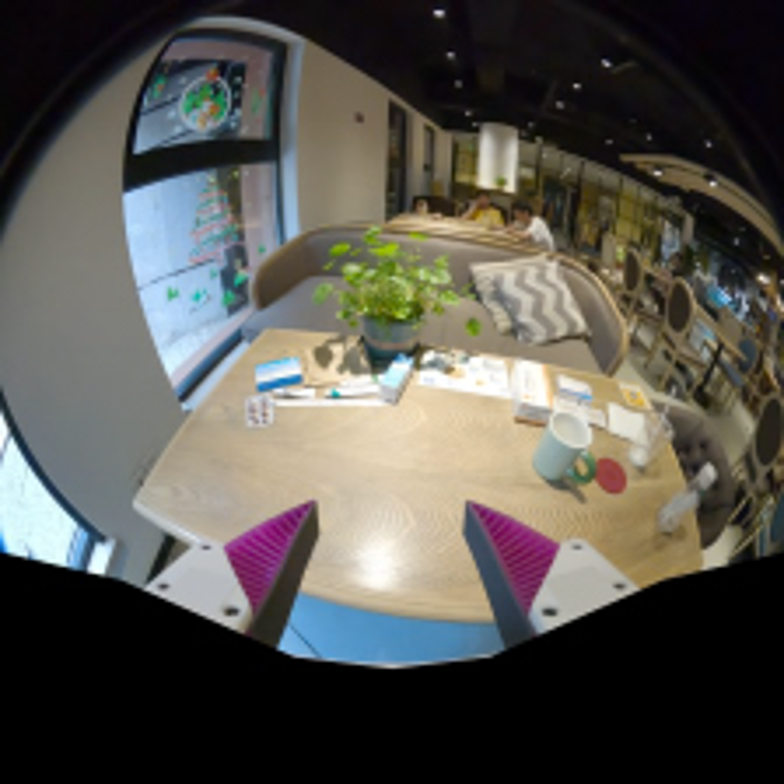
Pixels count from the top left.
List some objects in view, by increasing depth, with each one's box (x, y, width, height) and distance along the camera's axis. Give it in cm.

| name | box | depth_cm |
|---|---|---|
| red round coaster | [595, 458, 31, 36] | 47.8 |
| light blue mug | [532, 413, 63, 70] | 49.4 |
| white card | [245, 392, 28, 35] | 59.9 |
| potted green plant | [312, 228, 164, 132] | 60.4 |
| white box | [511, 360, 42, 64] | 60.5 |
| white paper sheet | [416, 357, 95, 42] | 70.1 |
| chevron patterned pillow | [494, 262, 98, 84] | 124.6 |
| chevron patterned pillow | [469, 256, 81, 76] | 140.2 |
| gray sofa | [242, 224, 384, 150] | 144.5 |
| wooden chair | [620, 248, 42, 92] | 204.9 |

